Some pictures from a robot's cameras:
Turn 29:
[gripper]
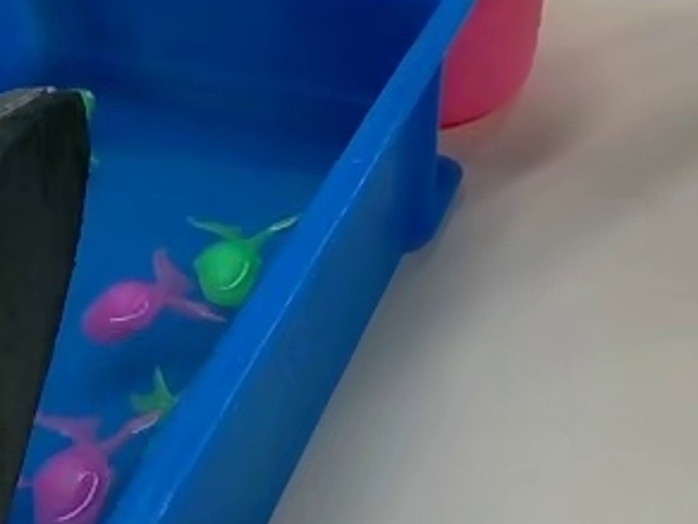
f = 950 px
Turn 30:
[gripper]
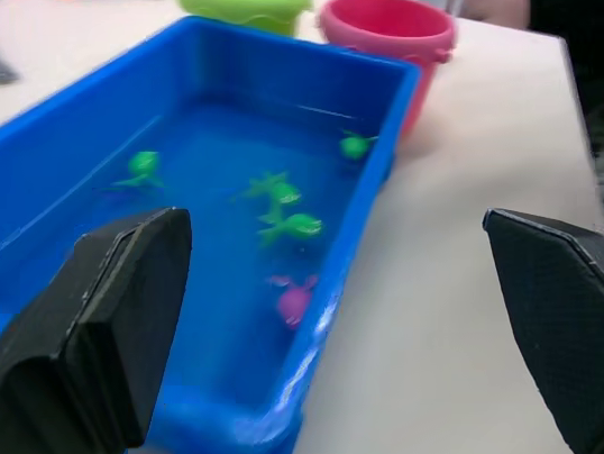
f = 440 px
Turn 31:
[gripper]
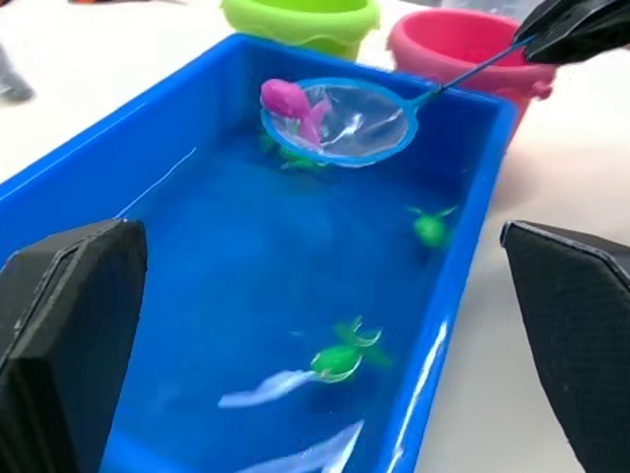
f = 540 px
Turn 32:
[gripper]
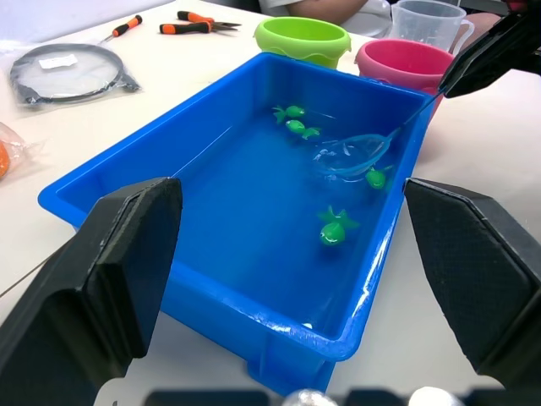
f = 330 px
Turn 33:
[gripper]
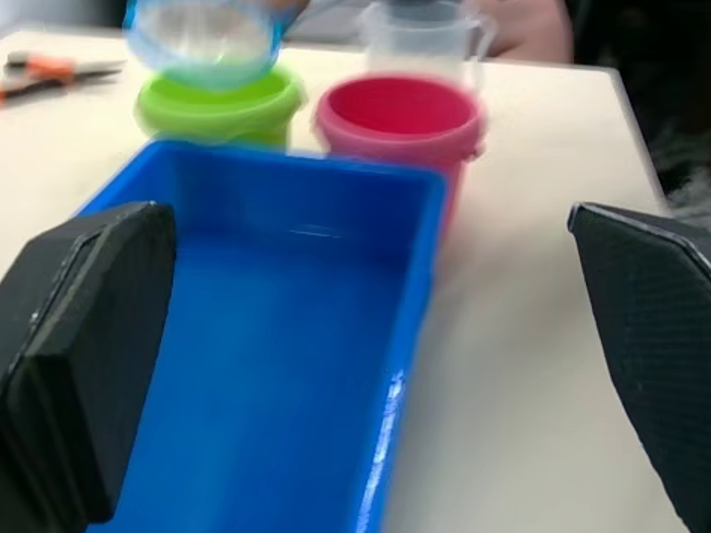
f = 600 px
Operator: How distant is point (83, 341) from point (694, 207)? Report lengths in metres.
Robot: 1.632
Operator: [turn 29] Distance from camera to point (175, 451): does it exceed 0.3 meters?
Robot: No
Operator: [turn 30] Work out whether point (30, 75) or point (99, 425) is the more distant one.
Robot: point (30, 75)
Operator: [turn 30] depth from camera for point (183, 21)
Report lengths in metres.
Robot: 0.334
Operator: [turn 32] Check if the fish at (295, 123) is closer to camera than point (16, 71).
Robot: Yes
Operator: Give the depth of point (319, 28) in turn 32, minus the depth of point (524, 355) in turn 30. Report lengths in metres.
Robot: 0.329
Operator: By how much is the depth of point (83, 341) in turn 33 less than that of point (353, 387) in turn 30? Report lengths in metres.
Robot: 0.142
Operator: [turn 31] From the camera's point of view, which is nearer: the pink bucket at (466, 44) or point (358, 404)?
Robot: point (358, 404)
